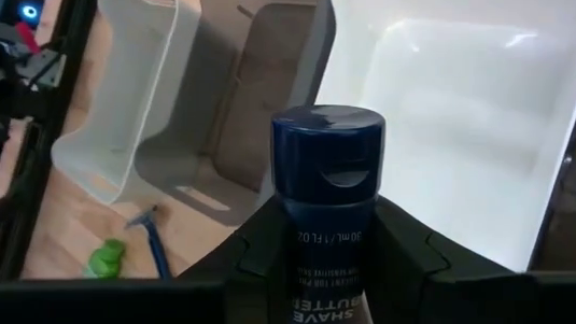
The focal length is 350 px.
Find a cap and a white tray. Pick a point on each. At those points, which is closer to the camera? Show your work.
Cap: at (326, 139), depth ≈ 7.8 cm
White tray: at (463, 53), depth ≈ 24.1 cm
Depths: 7.8 < 24.1
Answer: cap
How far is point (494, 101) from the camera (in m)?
0.227
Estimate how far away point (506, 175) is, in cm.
21.8
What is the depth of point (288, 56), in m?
0.324
